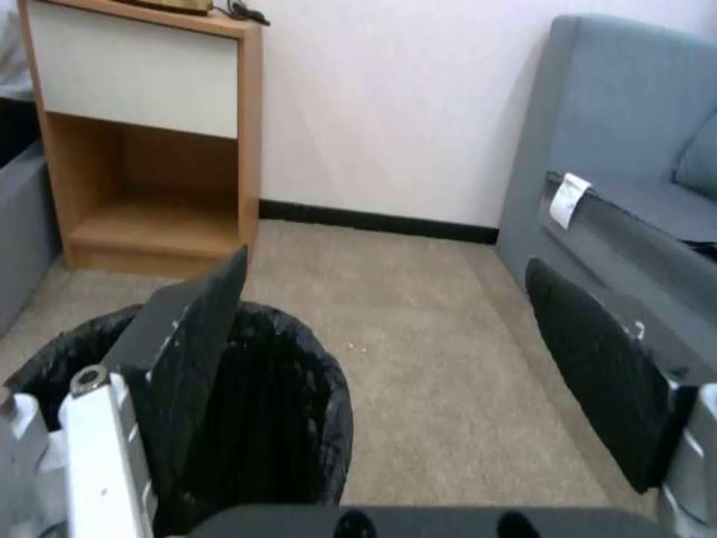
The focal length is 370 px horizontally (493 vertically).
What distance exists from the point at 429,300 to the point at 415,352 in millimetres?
195

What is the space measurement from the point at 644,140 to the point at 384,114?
762 millimetres

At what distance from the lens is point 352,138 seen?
1139mm

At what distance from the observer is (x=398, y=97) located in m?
1.113

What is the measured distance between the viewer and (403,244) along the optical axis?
1.209 metres

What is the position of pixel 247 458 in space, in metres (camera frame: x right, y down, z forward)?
(-0.134, 0.170, 0.436)

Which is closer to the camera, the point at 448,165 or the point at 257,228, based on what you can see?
the point at 257,228

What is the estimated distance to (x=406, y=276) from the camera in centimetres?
106.8

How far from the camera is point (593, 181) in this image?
0.903 meters

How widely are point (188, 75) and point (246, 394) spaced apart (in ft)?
1.767

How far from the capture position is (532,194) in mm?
1125

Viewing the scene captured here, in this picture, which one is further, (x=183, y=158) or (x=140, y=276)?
(x=183, y=158)

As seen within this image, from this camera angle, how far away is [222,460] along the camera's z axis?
44.2 centimetres

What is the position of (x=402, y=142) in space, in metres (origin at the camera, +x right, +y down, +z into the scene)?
(0.136, -0.300, 1.165)

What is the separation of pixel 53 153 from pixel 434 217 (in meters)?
1.031

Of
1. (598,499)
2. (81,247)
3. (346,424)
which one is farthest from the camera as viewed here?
(81,247)

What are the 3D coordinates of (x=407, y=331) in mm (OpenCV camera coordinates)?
(113, 113, 880)

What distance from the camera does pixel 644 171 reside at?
108.7cm

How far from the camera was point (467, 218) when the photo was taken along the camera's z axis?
1.291 meters

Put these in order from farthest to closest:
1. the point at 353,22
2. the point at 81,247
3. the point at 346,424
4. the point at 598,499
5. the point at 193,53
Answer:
the point at 353,22 → the point at 81,247 → the point at 193,53 → the point at 598,499 → the point at 346,424

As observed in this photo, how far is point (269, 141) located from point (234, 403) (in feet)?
2.666

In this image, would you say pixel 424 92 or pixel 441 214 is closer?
pixel 424 92

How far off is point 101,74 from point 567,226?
1039mm
